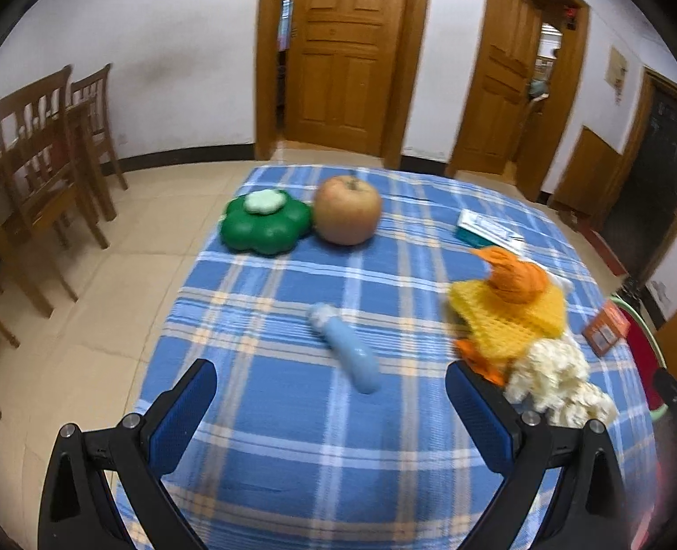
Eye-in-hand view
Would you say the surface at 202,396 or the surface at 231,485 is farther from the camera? the surface at 231,485
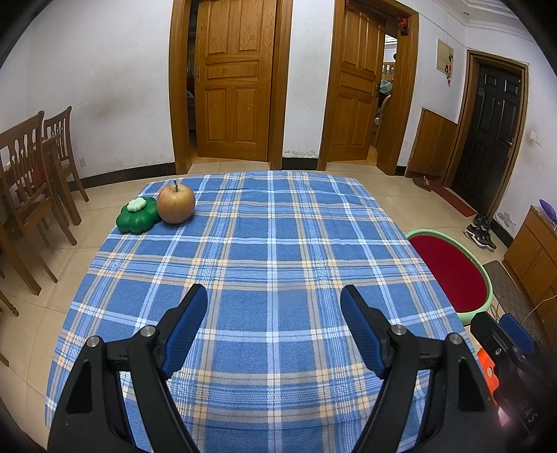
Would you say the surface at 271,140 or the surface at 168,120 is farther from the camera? the surface at 271,140
